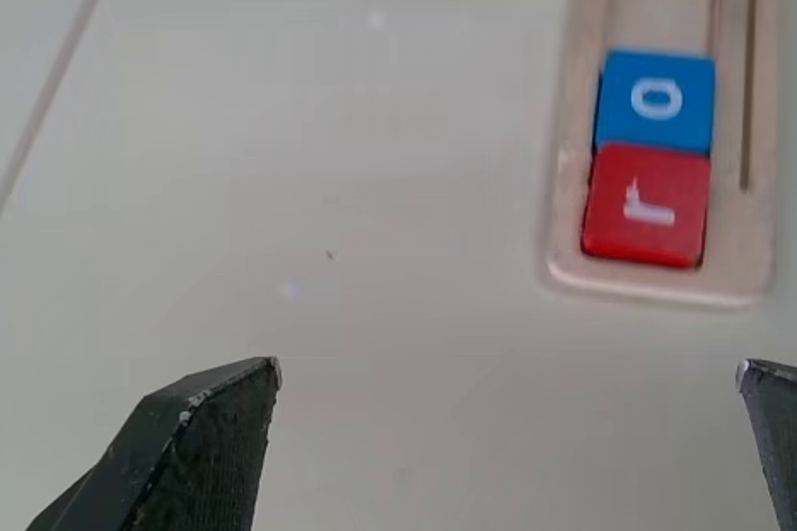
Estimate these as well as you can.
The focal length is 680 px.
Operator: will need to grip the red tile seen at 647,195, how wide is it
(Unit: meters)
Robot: 0.029
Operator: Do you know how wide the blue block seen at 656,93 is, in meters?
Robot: 0.029
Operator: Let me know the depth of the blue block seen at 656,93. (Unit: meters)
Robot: 0.177
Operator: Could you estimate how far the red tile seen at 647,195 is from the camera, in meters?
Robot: 0.169
